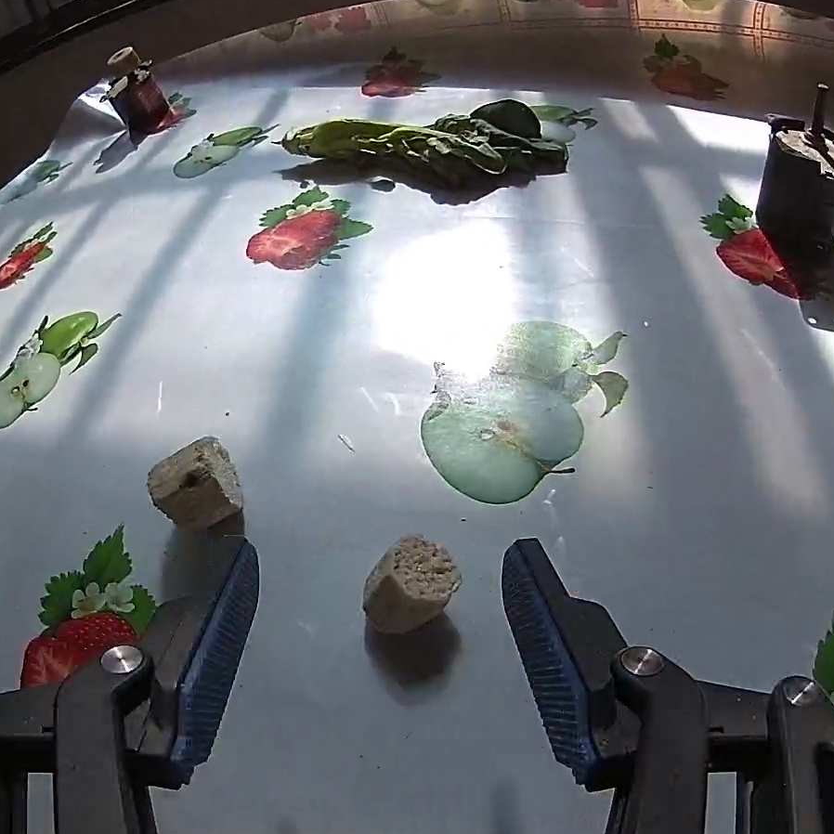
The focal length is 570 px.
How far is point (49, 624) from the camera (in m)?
0.187
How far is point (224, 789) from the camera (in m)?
0.141
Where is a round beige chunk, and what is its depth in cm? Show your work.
Location: (413, 581)
Opposite edges: (377, 563), (440, 613)
Size in pixels = sqrt((440 - 377)**2 + (613 - 563)**2) = 80 px
Real size ~ 2.2 cm
Distance = focal length * real size / size in pixels = 570 * 2.2 / 80 = 15.7 cm
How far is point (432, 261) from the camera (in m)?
0.282
